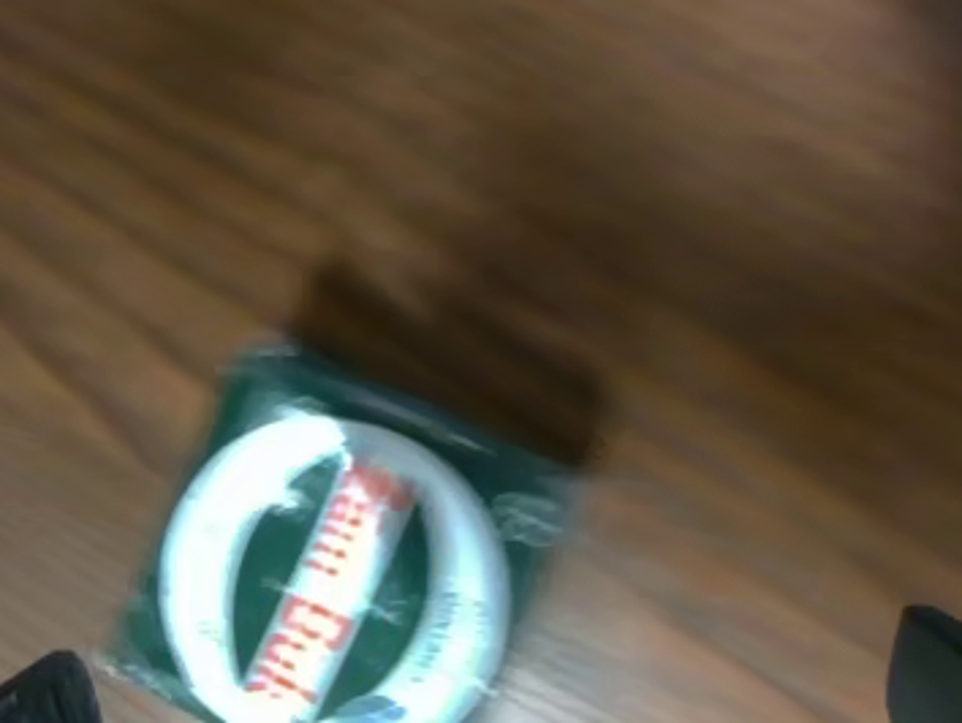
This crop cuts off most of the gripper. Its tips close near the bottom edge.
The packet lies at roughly 0.143m from the camera.
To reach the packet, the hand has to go left.
